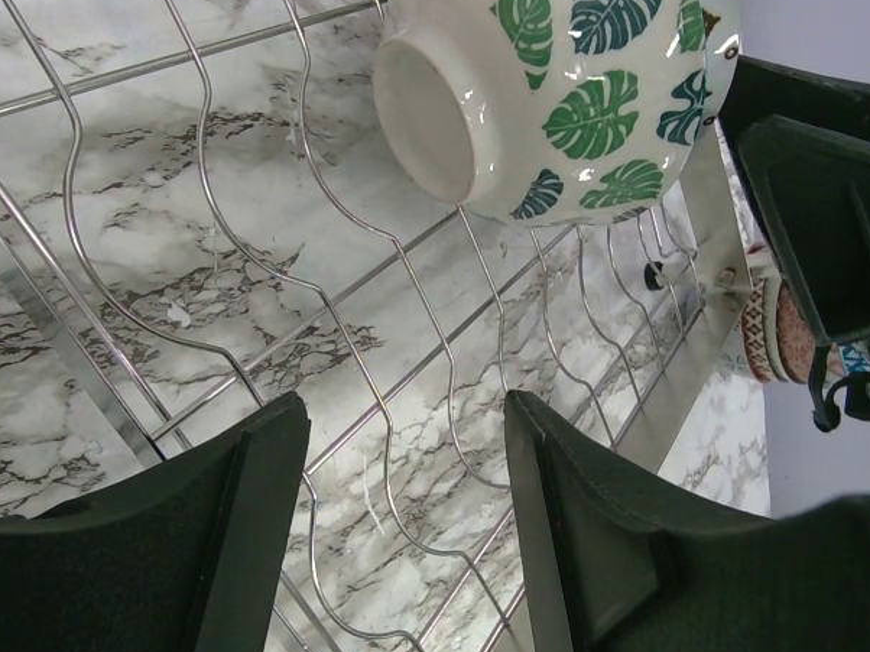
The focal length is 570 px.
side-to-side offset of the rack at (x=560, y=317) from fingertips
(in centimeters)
Right: 9.0 cm

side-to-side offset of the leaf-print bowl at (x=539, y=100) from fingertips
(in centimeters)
Right: 3.6 cm

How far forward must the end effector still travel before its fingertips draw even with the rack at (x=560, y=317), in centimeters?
15.7 cm

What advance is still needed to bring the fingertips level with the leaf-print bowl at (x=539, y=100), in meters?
0.059 m

